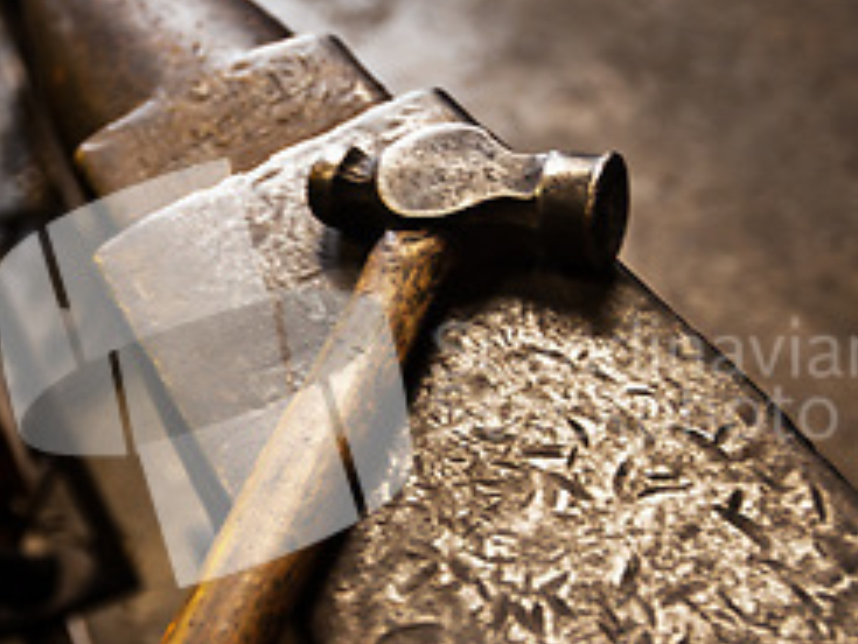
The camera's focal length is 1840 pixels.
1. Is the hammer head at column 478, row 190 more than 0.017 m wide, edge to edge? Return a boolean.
True
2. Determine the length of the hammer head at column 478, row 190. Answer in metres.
About 0.113 m
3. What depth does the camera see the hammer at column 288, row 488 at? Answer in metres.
About 0.608 m
